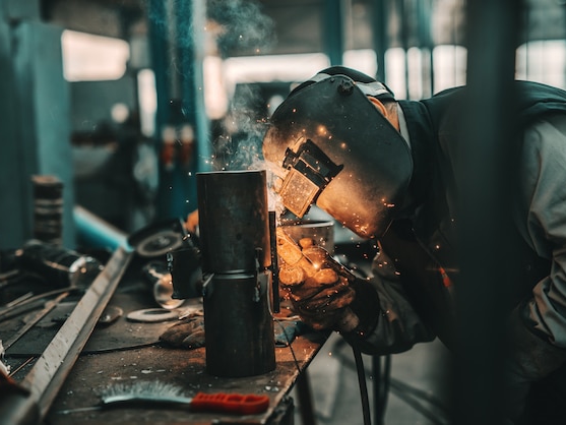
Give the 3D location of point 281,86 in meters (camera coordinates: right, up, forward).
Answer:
(-0.02, 2.44, 12.76)

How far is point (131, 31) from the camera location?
13.7 metres

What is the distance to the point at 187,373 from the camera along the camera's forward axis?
5.73ft

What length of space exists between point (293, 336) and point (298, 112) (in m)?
0.70

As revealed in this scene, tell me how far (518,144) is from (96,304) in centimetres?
185

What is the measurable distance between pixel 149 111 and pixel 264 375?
12.1 metres

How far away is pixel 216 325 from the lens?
5.61 feet

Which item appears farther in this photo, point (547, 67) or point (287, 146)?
point (547, 67)

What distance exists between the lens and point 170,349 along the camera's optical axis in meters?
1.98

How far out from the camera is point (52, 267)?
2.90 metres

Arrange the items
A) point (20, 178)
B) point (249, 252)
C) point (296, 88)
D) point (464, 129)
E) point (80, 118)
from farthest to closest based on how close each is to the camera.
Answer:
point (80, 118) → point (20, 178) → point (296, 88) → point (249, 252) → point (464, 129)

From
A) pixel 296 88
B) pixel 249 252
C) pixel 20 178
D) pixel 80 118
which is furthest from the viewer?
pixel 80 118

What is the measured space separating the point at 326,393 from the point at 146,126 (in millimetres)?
8300

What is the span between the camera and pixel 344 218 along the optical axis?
1.98m

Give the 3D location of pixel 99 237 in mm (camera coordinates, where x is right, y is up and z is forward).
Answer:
(-1683, -228, 6049)

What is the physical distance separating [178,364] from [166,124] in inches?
199

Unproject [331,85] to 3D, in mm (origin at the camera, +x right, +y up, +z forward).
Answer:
(145, 375, 1944)

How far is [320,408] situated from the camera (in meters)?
4.65

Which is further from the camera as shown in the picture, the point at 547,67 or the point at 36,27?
the point at 547,67

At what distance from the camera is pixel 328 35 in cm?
742

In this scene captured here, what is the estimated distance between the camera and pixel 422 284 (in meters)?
2.29

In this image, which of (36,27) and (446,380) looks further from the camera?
(36,27)

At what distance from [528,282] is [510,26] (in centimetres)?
128
